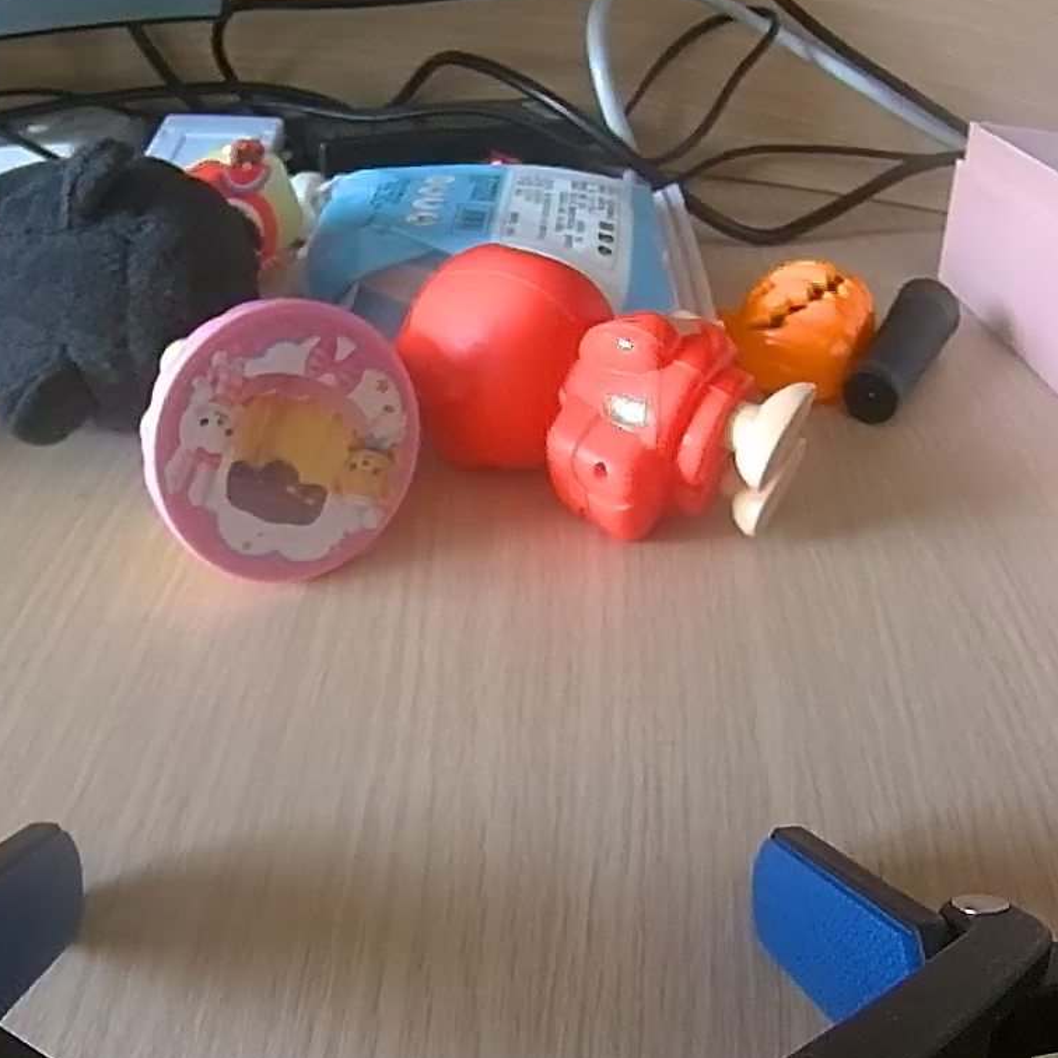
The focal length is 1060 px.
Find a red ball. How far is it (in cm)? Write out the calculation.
Position in the image: (493, 353)
Opposite edges: (444, 458), (538, 253)
Apparent size = sqrt((538 - 444)^2 + (458 - 253)^2) = 226 px
True size ≈ 5.1 cm
Distance = focal length * true size / apparent size = 1060 * 5.1 / 226 = 23.9 cm
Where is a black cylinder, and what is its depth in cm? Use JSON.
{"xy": [899, 349], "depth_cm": 27.3}
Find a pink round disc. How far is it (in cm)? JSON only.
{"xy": [288, 437], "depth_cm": 20.4}
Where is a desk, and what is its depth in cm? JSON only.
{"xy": [410, 675], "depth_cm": 19.6}
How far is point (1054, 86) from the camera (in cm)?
38.2
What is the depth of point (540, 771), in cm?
17.8
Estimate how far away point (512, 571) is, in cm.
22.0
